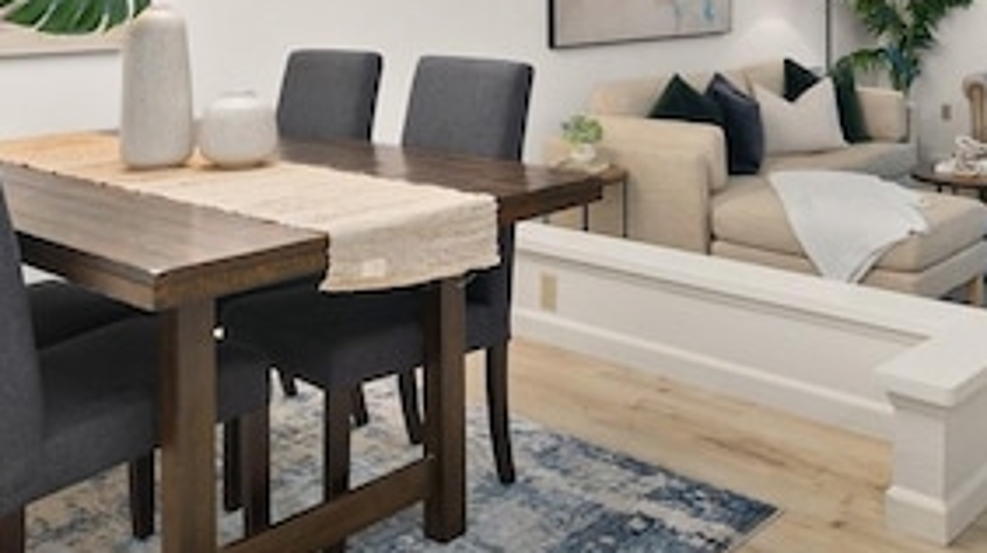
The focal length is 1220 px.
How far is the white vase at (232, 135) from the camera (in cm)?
272.1
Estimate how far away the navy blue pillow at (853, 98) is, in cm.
628.1
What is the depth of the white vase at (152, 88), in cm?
271.3
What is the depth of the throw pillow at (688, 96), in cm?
544.9
